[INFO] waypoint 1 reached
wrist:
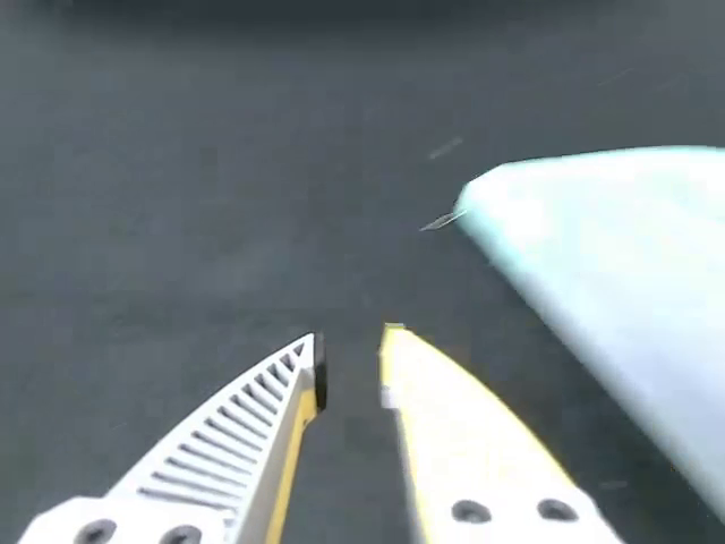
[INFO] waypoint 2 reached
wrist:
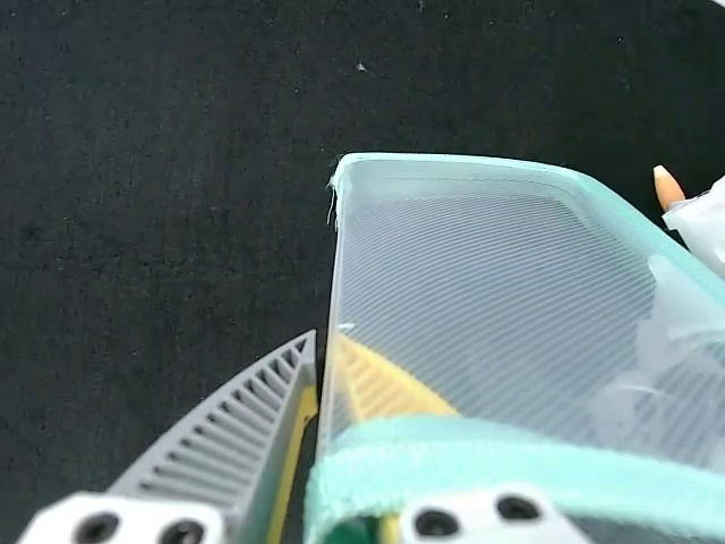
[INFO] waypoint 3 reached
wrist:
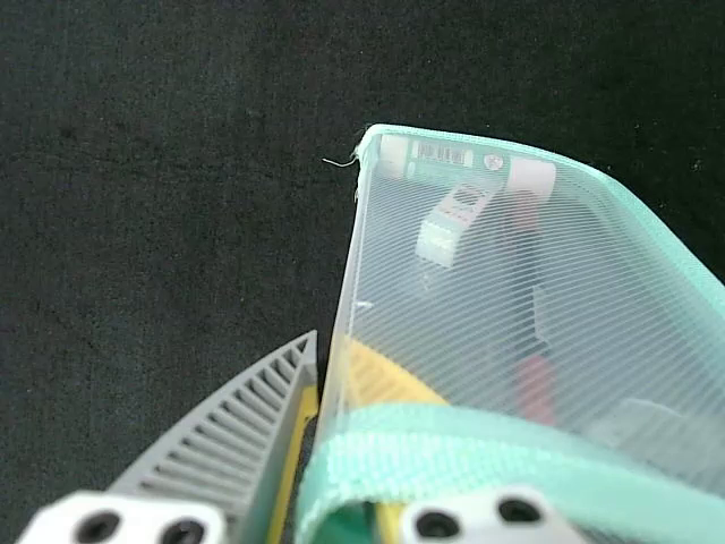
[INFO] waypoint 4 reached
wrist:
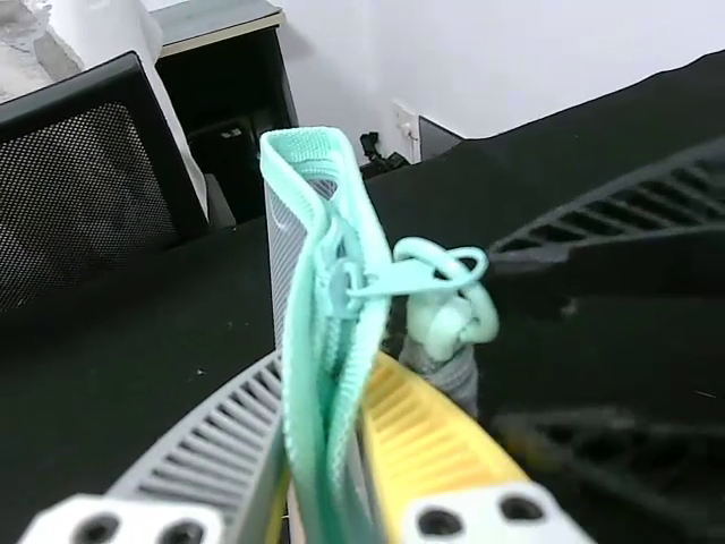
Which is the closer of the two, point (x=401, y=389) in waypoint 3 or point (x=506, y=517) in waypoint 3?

Point (x=506, y=517) in waypoint 3

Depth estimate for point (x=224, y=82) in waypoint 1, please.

14.1 inches

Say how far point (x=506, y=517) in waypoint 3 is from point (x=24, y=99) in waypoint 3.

13.7 inches

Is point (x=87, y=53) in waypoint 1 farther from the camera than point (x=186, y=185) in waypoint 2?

Yes

